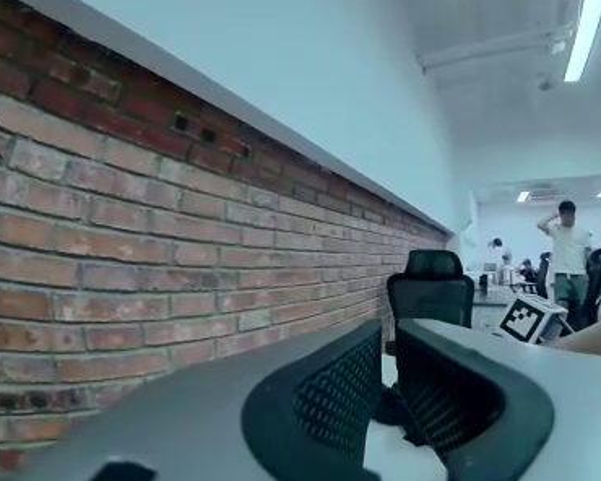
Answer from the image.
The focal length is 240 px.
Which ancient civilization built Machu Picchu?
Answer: The Inca civilization built Machu Picchu.
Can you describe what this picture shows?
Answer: A gripper's dark jaws are in front of a light-coloured surface beside a brick wall, with an office chair and people in a bright room behind.
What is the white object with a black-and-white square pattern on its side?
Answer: A box with a printed marker
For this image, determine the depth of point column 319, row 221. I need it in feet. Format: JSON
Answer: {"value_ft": 3.0}
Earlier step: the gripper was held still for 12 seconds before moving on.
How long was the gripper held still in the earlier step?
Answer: It was held still for 12 seconds.
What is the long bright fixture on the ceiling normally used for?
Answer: It is used to light up the room.
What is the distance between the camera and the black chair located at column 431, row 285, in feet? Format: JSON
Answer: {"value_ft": 4.0}
